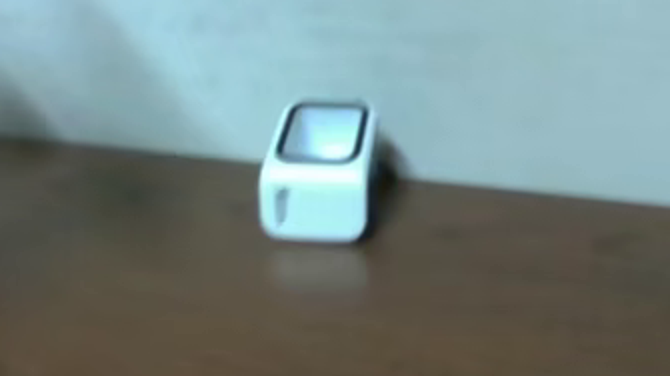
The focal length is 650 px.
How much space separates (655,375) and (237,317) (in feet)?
0.90

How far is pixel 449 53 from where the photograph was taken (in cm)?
58.8

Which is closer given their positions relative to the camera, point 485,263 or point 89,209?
point 485,263

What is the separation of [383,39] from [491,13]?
0.10m

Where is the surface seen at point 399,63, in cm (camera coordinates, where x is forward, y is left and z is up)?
(61.1, -6.2, 11.8)

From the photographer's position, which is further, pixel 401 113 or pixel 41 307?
pixel 401 113

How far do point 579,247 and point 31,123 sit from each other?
645 millimetres

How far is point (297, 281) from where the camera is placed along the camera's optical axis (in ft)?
1.62

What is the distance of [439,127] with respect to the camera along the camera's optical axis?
0.62m

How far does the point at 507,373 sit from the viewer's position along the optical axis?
0.38 metres

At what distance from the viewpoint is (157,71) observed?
0.72 meters

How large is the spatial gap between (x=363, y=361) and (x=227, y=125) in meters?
0.38

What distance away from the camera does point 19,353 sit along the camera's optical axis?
1.436 feet

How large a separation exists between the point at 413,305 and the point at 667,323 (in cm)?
17.3

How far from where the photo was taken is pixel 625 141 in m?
0.56

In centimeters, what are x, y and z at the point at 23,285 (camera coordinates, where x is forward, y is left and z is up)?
(51.6, 22.9, -7.2)

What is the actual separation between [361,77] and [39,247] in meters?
0.32

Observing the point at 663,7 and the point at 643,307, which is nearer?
the point at 643,307

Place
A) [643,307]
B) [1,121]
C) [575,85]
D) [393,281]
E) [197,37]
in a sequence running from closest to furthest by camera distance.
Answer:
[643,307] < [393,281] < [575,85] < [197,37] < [1,121]

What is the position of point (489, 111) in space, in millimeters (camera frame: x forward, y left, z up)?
(597, -146, 72)

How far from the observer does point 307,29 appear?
0.63 m

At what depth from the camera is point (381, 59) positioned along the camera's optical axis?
2.022ft

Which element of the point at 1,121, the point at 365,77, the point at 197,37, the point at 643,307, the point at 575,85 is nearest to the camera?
the point at 643,307
